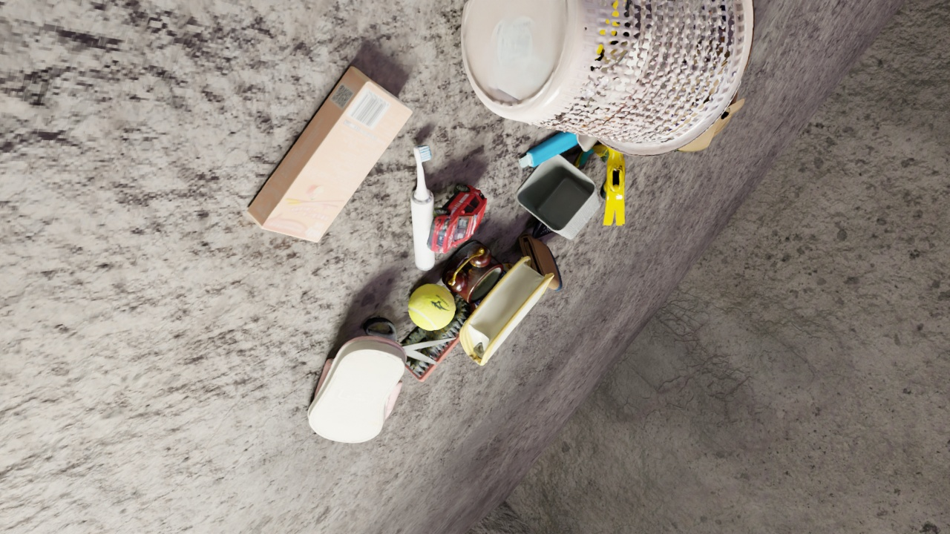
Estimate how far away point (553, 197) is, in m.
0.97
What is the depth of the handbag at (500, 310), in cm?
105.8
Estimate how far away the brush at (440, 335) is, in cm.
105.8
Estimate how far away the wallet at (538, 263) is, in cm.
114.6
